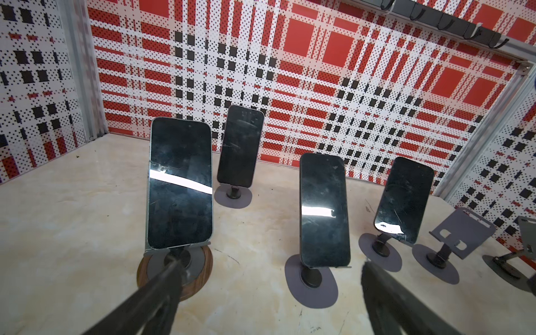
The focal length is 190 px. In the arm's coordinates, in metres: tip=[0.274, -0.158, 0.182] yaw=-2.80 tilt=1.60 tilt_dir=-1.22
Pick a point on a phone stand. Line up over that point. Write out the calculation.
Phone stand: pixel (462, 234)
Going straight down, the gripper lands: below the picture
Gap right in the picture ≈ 0.391 m
Gap up in the picture ≈ 0.202 m
Picture right, in the arm's axes = (cos(yaw), sin(yaw)) = (cos(-2.80), sin(-2.80)) = (-0.942, -0.335)
Picture up, in the arm's axes = (-sin(yaw), cos(yaw)) = (0.335, -0.942)
Move = gap right × picture right + gap up × picture up = 0.391 × (-0.942, -0.335) + 0.202 × (0.335, -0.942) = (-0.301, -0.321) m
Goal = tip + move = (0.274, -0.158) + (-0.301, -0.321) = (-0.027, -0.479) m
Distance to move = √((-0.301)² + (-0.321)²) = 0.440 m
Lined up to begin with (within 0.02 m)? 0.440 ≥ 0.02, so no
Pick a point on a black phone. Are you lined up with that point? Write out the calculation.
Black phone: pixel (244, 119)
Going straight down, the gripper lands: below the picture
Gap right in the picture ≈ -0.048 m
Gap up in the picture ≈ 0.300 m
Picture right, in the arm's axes = (cos(yaw), sin(yaw)) = (cos(-2.80), sin(-2.80)) = (-0.942, -0.335)
Picture up, in the arm's axes = (-sin(yaw), cos(yaw)) = (0.335, -0.942)
Move = gap right × picture right + gap up × picture up = -0.048 × (-0.942, -0.335) + 0.300 × (0.335, -0.942) = (0.146, -0.267) m
Goal = tip + move = (0.274, -0.158) + (0.146, -0.267) = (0.420, -0.425) m
Distance to move = √(0.146² + (-0.267)²) = 0.304 m
Lined up (within 0.02 m)? 0.304 ≥ 0.02, so no
